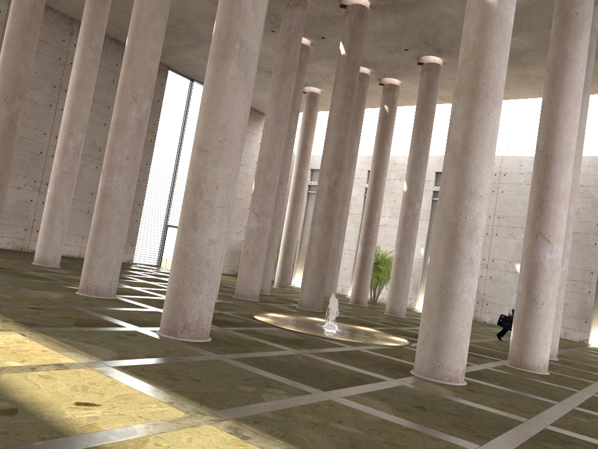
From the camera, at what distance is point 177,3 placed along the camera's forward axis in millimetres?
19894

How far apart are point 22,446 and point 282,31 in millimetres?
16178

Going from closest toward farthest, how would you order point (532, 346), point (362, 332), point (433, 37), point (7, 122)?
point (532, 346) < point (362, 332) < point (7, 122) < point (433, 37)

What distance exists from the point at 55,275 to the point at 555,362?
540 inches

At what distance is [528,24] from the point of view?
1729cm

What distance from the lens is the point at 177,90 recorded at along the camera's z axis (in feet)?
91.5

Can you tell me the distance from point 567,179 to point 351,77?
27.1 ft

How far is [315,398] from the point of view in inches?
228

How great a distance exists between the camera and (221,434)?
418 cm

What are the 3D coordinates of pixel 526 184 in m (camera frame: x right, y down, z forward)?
(10.81, -1.90, 24.60)

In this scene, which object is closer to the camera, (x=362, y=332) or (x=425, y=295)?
(x=425, y=295)

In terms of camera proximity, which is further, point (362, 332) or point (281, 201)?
point (281, 201)

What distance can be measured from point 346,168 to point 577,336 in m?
12.3

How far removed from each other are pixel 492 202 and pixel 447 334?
62.5 feet

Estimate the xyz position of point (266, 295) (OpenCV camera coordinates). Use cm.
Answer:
(-126, 275, 2005)

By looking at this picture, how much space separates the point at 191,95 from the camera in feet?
94.2

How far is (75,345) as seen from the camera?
646cm

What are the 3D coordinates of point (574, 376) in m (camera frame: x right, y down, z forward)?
(5.99, 3.30, 11.26)

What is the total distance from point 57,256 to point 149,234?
10072mm

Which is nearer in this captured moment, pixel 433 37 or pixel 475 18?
pixel 475 18

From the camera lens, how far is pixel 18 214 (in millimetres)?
21920

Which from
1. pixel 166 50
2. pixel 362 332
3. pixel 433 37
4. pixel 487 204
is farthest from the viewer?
pixel 166 50

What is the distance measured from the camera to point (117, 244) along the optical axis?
11525 millimetres
